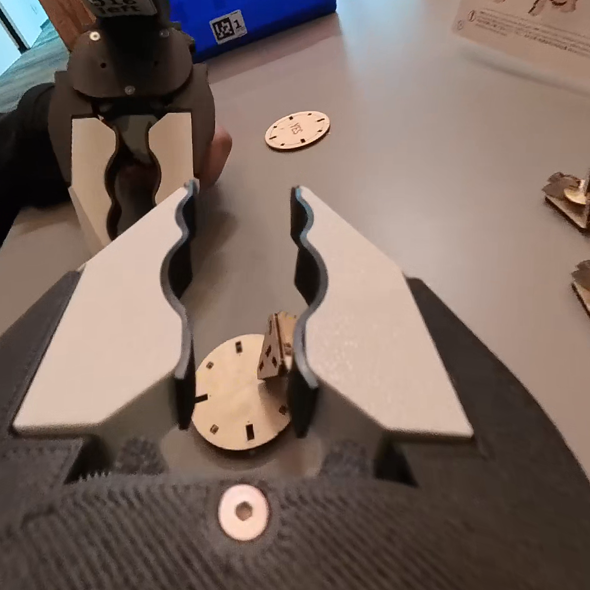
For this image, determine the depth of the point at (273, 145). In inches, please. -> 12.2 inches.
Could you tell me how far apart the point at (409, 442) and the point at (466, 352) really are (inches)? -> My estimate is 0.9 inches.
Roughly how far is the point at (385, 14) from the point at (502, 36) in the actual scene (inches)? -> The distance is about 7.2 inches.
